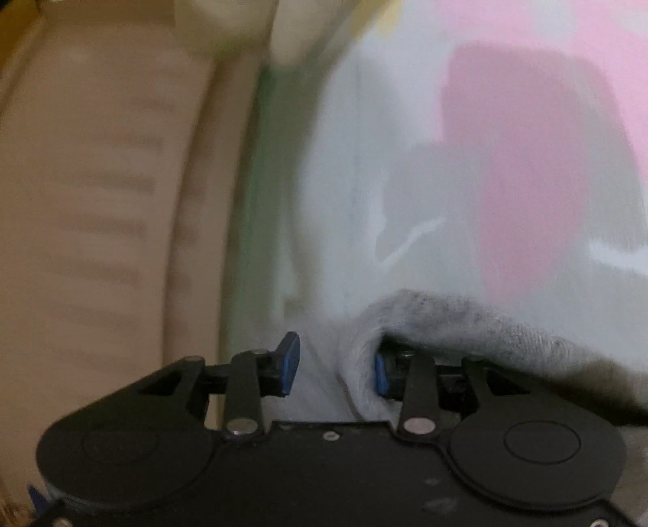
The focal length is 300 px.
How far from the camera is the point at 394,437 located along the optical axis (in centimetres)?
5.4

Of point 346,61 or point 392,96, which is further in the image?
point 346,61

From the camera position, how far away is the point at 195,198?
70.9 cm

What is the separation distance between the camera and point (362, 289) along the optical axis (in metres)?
0.214

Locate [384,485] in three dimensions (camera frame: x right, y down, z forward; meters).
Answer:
(0.009, 0.037, 0.042)

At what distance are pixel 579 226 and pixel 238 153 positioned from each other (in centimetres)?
80.8

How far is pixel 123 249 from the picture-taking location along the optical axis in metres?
0.623

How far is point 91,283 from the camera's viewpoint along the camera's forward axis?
0.576 m

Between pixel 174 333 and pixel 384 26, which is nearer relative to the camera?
pixel 384 26

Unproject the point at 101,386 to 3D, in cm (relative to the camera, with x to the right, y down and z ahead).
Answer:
(-58.4, 29.1, 56.5)

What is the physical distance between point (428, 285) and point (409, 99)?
0.427ft

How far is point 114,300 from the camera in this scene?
603 mm

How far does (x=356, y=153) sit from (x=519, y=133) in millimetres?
164

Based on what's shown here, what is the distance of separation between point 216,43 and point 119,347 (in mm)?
689

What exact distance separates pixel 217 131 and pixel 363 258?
2.351 ft

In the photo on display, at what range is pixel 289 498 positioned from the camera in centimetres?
3.9

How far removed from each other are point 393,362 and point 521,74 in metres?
0.139

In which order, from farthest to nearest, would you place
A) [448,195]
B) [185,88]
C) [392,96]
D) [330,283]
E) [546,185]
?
[185,88] → [330,283] → [392,96] → [448,195] → [546,185]

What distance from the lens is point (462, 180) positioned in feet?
0.441

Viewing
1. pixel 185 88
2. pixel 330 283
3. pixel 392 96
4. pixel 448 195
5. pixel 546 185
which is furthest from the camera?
pixel 185 88

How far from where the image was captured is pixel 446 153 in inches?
5.77

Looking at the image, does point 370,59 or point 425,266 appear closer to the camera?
point 425,266

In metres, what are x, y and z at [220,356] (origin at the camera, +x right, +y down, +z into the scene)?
(-0.279, 0.214, 0.708)
